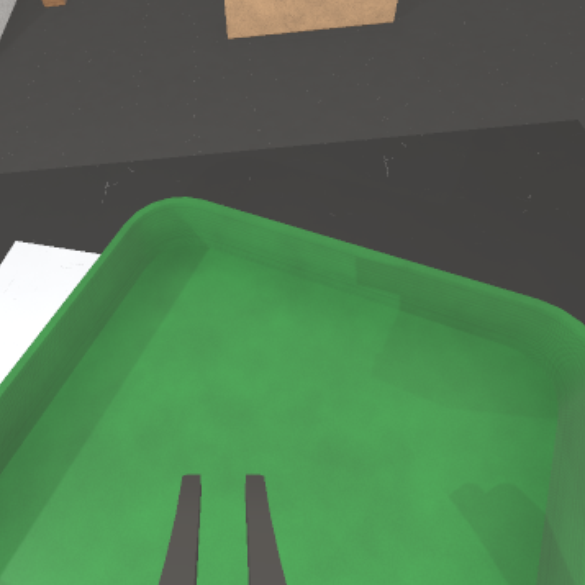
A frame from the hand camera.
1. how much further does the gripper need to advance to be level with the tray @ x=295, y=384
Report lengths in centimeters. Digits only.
10.3
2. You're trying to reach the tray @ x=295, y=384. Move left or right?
right
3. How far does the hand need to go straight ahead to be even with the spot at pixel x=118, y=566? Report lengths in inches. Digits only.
1.4
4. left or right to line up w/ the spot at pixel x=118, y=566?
left
